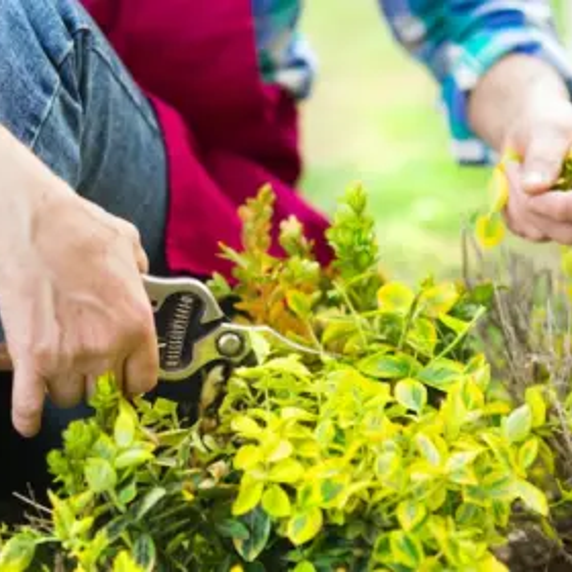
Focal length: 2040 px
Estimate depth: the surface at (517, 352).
125.4 cm.
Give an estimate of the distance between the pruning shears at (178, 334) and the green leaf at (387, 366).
12.5 cm.
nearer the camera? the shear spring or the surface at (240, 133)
The shear spring.
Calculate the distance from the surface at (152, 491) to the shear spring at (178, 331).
13.1 cm.
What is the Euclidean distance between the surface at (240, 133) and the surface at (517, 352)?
37.9 cm.
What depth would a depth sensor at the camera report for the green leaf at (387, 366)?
113.6 cm.
